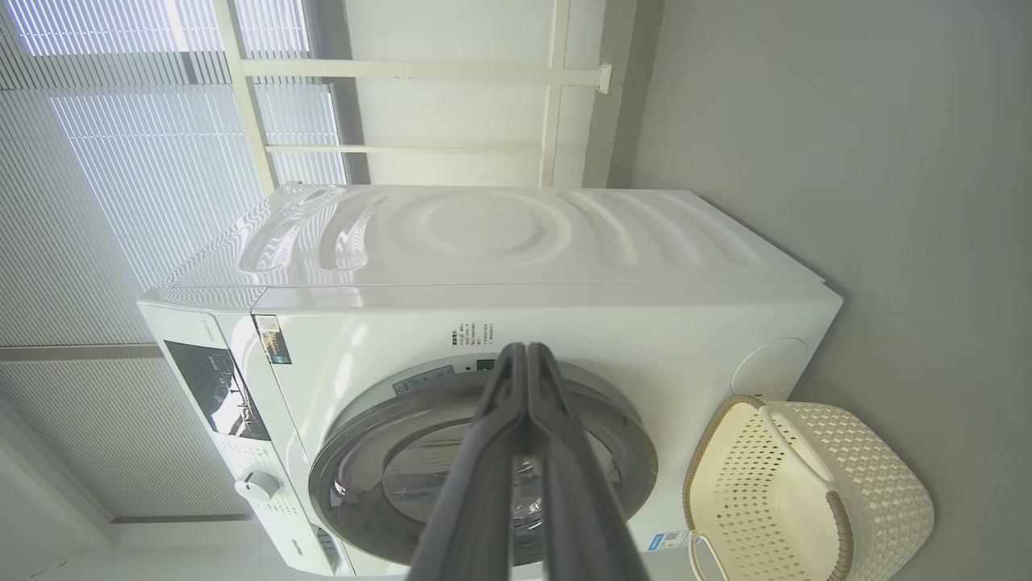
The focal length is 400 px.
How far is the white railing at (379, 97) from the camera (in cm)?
115.9
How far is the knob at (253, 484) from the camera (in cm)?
59.0
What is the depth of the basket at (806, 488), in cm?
51.9
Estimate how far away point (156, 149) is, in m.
1.27
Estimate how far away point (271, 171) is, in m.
1.24
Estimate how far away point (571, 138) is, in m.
1.34
